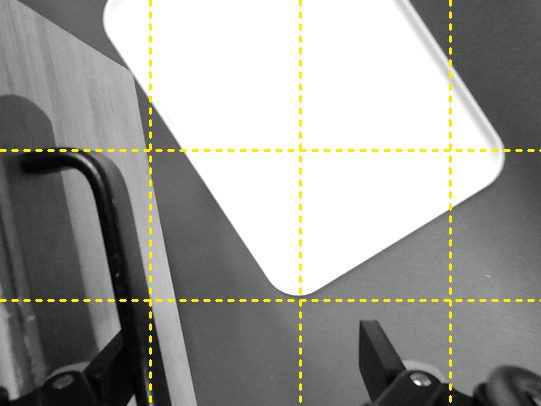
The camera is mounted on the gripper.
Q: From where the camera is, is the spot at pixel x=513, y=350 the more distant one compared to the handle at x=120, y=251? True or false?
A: true
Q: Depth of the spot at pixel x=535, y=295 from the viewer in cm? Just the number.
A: 36.4
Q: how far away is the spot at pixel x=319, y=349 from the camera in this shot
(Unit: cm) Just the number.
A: 39.9
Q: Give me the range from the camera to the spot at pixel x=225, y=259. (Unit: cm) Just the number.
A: 40.4
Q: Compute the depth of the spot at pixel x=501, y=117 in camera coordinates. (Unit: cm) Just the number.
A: 35.3
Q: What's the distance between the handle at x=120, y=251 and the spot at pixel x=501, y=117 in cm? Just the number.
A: 37.8
